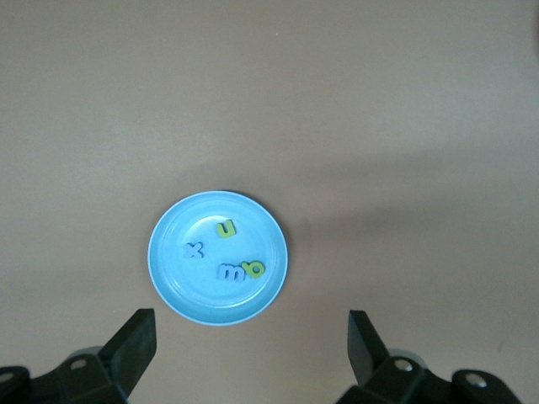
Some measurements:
1. Q: lateral offset of the blue plate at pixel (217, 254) from the end effector's fingertips. (in meters)
left: 0.072 metres
2. How far is the blue plate beyond where the jaws currently end, along the gripper axis? (in meters)
0.323 metres
